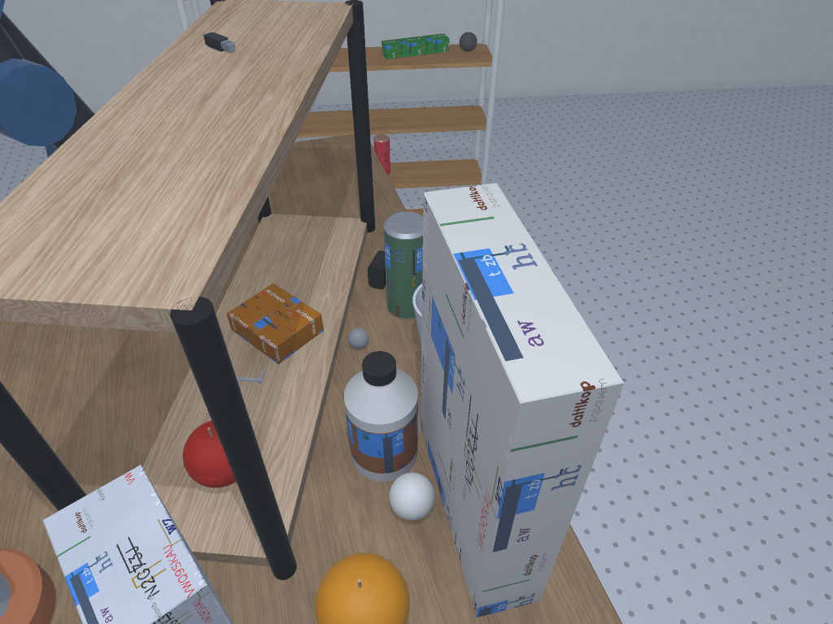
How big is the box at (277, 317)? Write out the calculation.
Physical span ≈ 7.7 cm
Edges: (256, 347), (293, 296)
Span in the image = sqrt((293 - 256)^2 + (347 - 296)^2) = 63 px
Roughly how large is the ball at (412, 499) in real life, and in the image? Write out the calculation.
Physical span ≈ 4.1 cm
Edges: (412, 473), (412, 519)
Span in the image = 519 - 473 = 46 px
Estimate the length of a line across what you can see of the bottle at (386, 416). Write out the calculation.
Physical span ≈ 6.5 cm
Edges: (346, 416), (417, 416)
Span in the image = 417 - 346 = 71 px
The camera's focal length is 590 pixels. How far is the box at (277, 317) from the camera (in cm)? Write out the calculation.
Depth = focal length * physical span / span in the image = 590 * 7.7 / 63 = 72.1 cm
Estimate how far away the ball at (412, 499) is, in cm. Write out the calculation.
Depth = focal length * physical span / span in the image = 590 * 4.1 / 46 = 52.6 cm
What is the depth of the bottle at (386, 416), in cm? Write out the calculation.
Depth = focal length * physical span / span in the image = 590 * 6.5 / 71 = 54.0 cm
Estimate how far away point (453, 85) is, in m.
2.914
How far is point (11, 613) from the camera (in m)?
0.464
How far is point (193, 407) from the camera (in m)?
0.630
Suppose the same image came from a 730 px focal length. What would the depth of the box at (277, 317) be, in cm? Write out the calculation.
Depth = focal length * physical span / span in the image = 730 * 7.7 / 63 = 89.2 cm
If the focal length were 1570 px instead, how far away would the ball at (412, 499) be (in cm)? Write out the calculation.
Depth = focal length * physical span / span in the image = 1570 * 4.1 / 46 = 139.9 cm
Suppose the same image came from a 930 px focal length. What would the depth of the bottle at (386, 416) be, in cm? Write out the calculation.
Depth = focal length * physical span / span in the image = 930 * 6.5 / 71 = 85.1 cm
